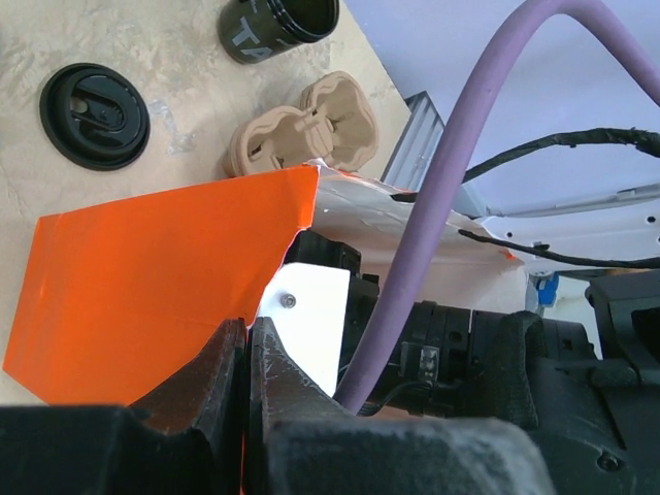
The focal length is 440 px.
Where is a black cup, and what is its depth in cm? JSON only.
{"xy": [264, 26], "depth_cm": 40.6}
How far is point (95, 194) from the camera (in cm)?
36.8
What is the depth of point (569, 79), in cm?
59.5
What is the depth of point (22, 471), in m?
0.031
